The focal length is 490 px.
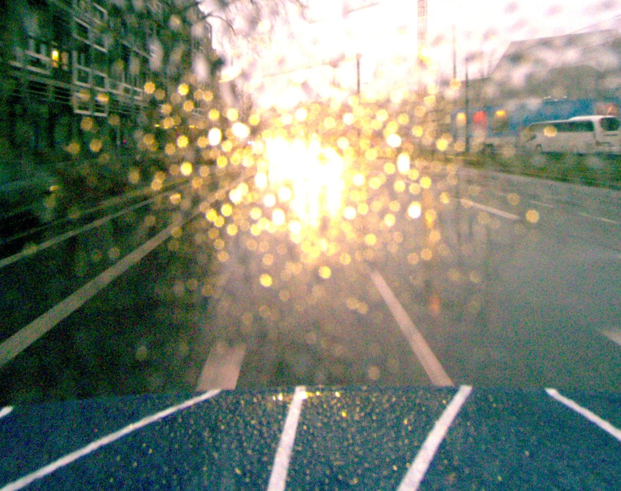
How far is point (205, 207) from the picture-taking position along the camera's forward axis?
12782 millimetres

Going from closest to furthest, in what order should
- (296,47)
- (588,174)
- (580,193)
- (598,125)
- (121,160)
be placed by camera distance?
1. (580,193)
2. (588,174)
3. (296,47)
4. (121,160)
5. (598,125)

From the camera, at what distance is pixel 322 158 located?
36606mm

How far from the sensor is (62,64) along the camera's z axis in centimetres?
2316

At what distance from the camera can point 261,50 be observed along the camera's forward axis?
20346 millimetres

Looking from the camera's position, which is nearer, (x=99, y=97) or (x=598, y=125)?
(x=99, y=97)

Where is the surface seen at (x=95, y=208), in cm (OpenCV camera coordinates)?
(-547, -98, 1239)

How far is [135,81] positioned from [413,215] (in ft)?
97.9

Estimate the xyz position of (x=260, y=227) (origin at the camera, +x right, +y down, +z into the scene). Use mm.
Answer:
(-971, -378, 9553)

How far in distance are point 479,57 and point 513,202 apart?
543 inches

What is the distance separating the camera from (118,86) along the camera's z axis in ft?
110

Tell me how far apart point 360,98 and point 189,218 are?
42.1 meters

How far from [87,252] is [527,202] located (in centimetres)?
943

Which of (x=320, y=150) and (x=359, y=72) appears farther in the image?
(x=359, y=72)

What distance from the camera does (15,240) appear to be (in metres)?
8.88

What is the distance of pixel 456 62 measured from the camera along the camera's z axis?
85.3 feet

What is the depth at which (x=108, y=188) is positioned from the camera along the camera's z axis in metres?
15.3

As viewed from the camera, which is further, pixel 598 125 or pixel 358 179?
pixel 598 125

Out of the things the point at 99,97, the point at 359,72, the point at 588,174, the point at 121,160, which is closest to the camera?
the point at 588,174

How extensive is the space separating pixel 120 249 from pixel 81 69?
70.7 ft

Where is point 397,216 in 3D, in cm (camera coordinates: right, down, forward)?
(180, -65, 1040)

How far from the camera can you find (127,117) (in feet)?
124

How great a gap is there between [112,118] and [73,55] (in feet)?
30.6
